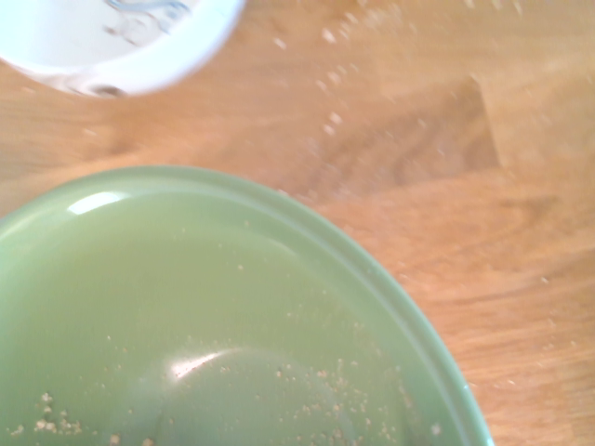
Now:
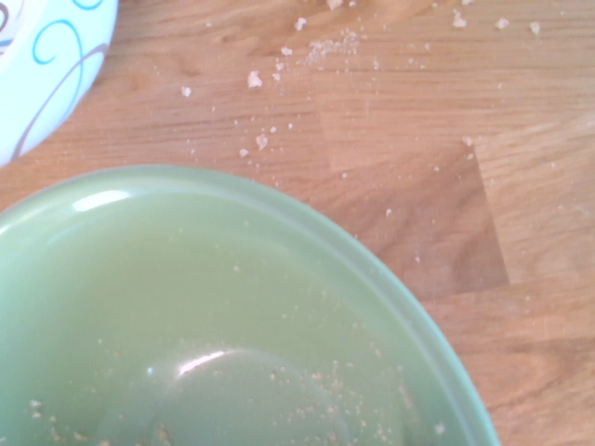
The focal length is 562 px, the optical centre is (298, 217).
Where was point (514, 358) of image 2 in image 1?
[503, 210]
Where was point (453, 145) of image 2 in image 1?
[464, 79]
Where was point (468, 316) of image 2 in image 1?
[473, 186]
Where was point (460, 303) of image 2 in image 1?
[469, 178]
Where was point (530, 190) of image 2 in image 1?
[513, 107]
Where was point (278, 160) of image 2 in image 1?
[347, 89]
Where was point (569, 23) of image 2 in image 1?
[538, 3]
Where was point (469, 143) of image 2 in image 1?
[474, 77]
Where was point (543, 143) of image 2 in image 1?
[522, 78]
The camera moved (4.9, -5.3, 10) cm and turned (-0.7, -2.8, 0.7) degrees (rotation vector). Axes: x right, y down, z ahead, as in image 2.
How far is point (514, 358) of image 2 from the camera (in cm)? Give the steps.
Match in image 1: (503, 210)
Lens distortion: small
Without the rotation = (503, 210) rotated by (0.7, 2.8, -0.7) degrees = (535, 200)
Shift in y = 200 − 358 = -158 px
Pixels from centre = 200 − 217 = -17 px
Depth = (focal length × move down − pixels from centre × move ahead) ÷ shift = (562 × (-5.3) − (-17) × 10) ÷ (-158) = (-2978.6 − (-170)) ÷ (-158) = -2808.6 ÷ (-158) = 17.8 cm
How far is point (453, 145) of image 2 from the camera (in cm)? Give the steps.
Match in image 1: (464, 79)
Lens distortion: small
Without the rotation = (464, 79) rotated by (0.7, 2.8, -0.7) degrees = (493, 67)
Shift in y = 67 − 145 = -78 px
Pixels from centre = 67 − 217 = -150 px
Depth = (focal length × move down − pixels from centre × move ahead) ÷ shift = (562 × (-5.3) − (-150) × 10) ÷ (-78) = (-2978.6 − (-1500)) ÷ (-78) = -1478.6 ÷ (-78) = 19.0 cm
